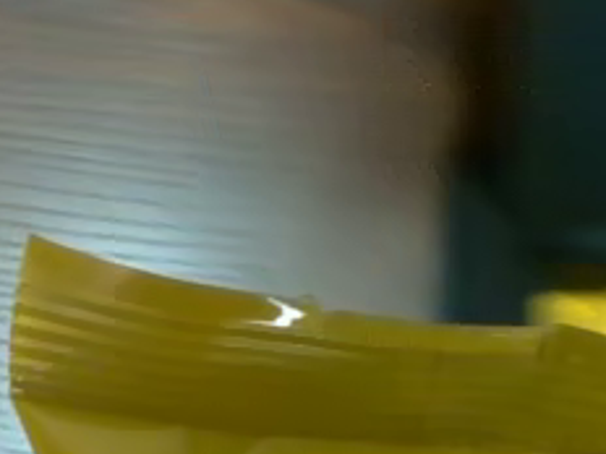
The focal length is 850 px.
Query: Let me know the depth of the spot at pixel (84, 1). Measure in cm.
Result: Depth: 18.9 centimetres.
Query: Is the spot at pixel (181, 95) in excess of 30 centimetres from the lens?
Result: no
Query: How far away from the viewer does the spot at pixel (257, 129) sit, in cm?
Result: I'd estimate 19.4 centimetres.
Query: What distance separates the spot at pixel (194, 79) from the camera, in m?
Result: Roughly 0.192 metres from the viewpoint.
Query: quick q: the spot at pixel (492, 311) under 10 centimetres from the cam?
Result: no
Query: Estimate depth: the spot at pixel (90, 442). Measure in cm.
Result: 6.8 centimetres or so.
